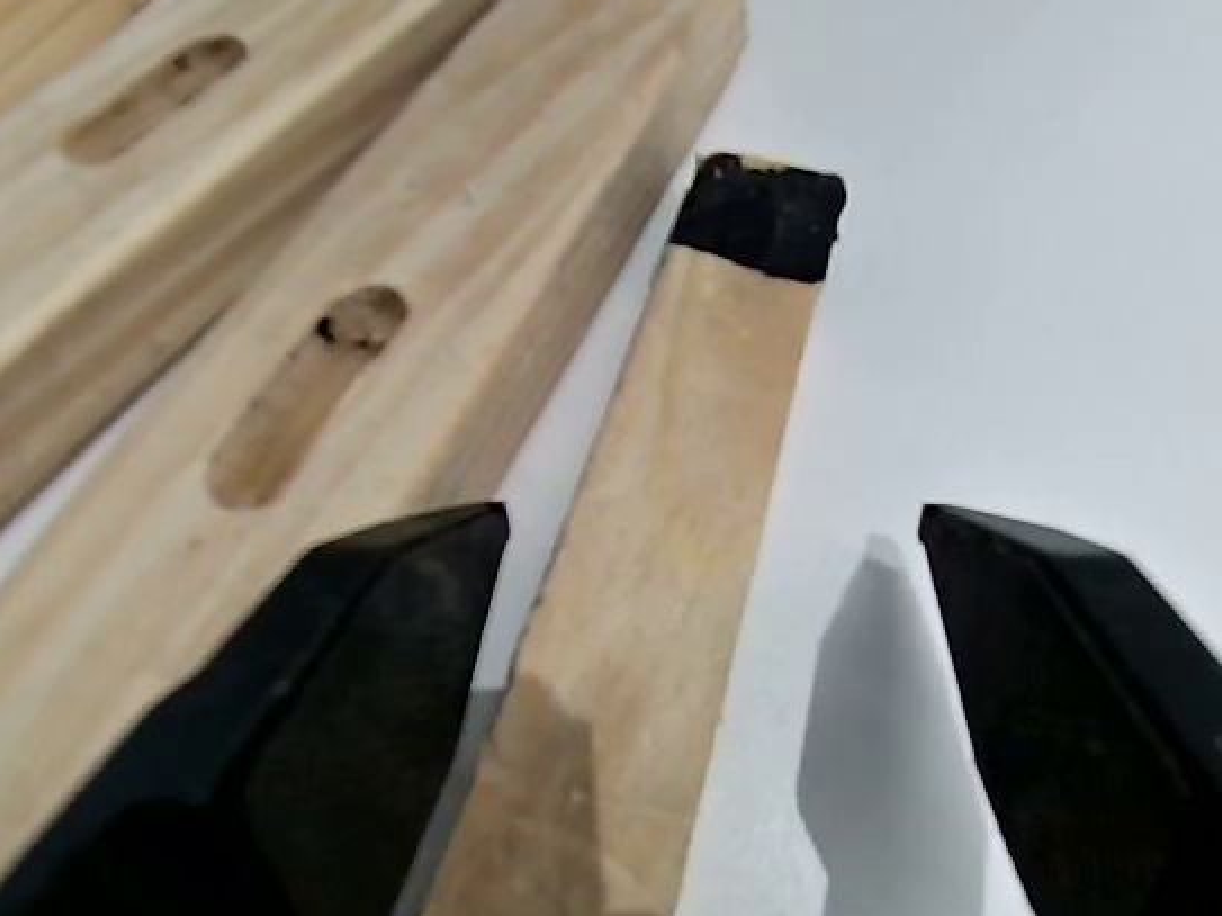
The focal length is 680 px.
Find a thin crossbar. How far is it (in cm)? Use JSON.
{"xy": [683, 559], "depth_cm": 9.3}
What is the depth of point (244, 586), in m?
0.087
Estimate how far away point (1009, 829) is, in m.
0.076
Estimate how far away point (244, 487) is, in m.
0.095
